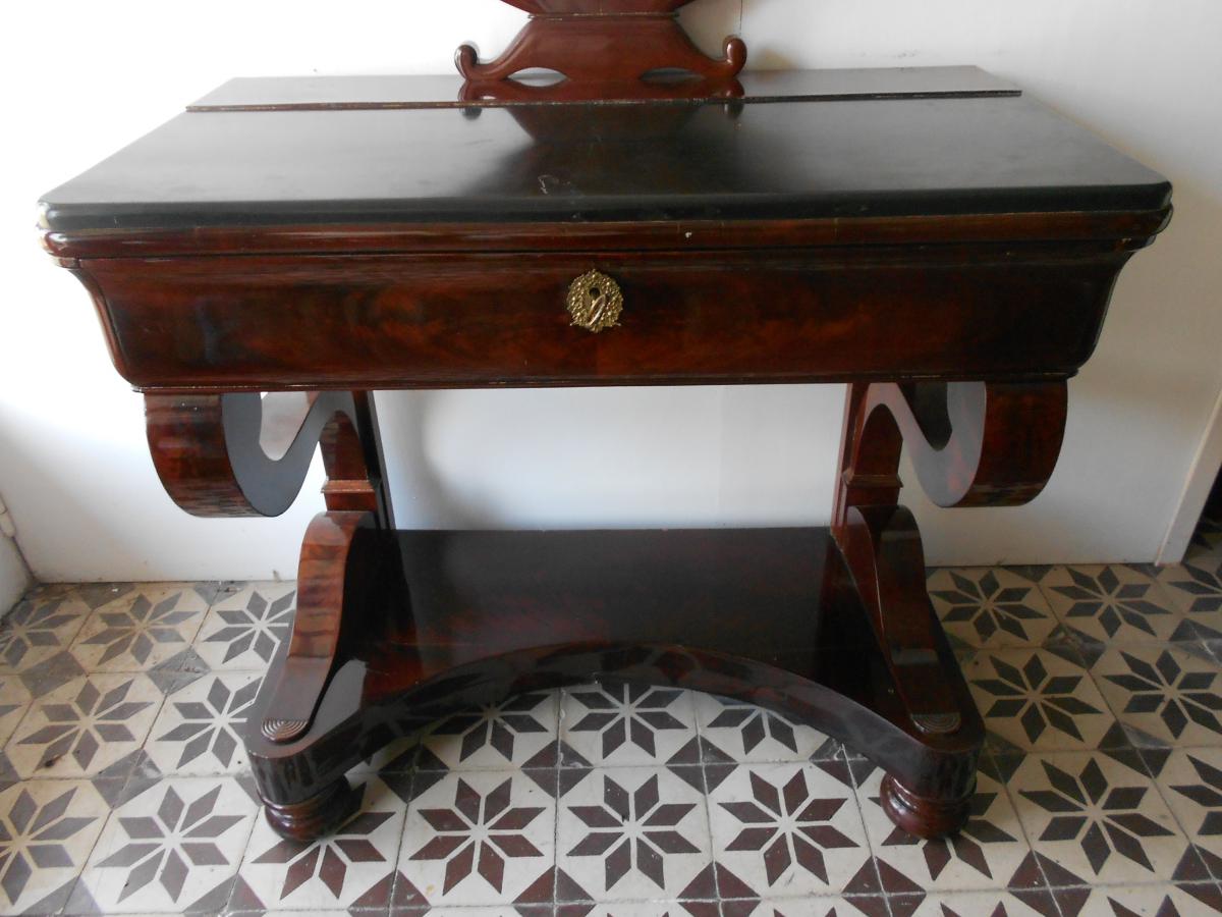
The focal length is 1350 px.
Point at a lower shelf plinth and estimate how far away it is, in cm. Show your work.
Location: (612, 632)
Endpoints: (282, 650), (954, 662)
Size in pixels = sqrt((954 - 282)^2 + (662 - 650)^2) = 672 px
Actual size ≈ 90.5 cm
Distance from the camera = focal length * actual size / size in pixels = 1350 * 90.5 / 672 = 181.8 cm
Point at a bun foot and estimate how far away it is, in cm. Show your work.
Location: (314, 812)
Endpoints: (271, 826), (359, 797)
Size in pixels = sqrt((359 - 271)^2 + (826 - 797)^2) = 93 px
Actual size ≈ 11.7 cm
Distance from the camera = focal length * actual size / size in pixels = 1350 * 11.7 / 93 = 169.8 cm
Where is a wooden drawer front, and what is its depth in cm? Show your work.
Location: (644, 343)
Endpoints: (109, 322), (1099, 314)
Size in pixels = sqrt((1099 - 109)^2 + (322 - 314)^2) = 990 px
Actual size ≈ 98.8 cm
Distance from the camera = focal length * actual size / size in pixels = 1350 * 98.8 / 990 = 134.7 cm
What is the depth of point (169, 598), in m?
2.13
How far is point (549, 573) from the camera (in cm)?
192.3
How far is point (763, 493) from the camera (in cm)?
206.2
